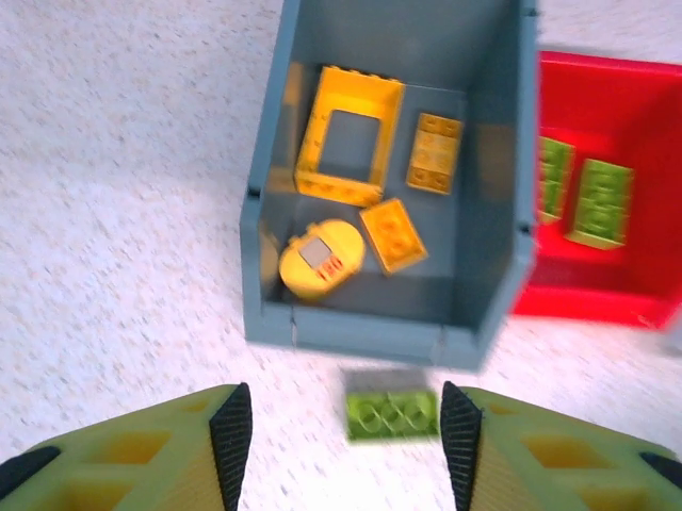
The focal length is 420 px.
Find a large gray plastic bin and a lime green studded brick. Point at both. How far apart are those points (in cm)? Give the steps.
Large gray plastic bin: at (375, 329), depth ≈ 25.5 cm
Lime green studded brick: at (391, 415), depth ≈ 28.1 cm
Gap in the image plane ≈ 6.5 cm
Depth gap = 28.1 − 25.5 = 2.6 cm
Total distance = √(gap in the image plane² + depth gap²) = √(6.5² + 2.6²) = 7.0 cm
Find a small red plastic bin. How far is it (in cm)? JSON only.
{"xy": [597, 301], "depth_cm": 27.8}
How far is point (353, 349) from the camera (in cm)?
26.6
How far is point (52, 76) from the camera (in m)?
0.36
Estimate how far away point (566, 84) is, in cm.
29.6
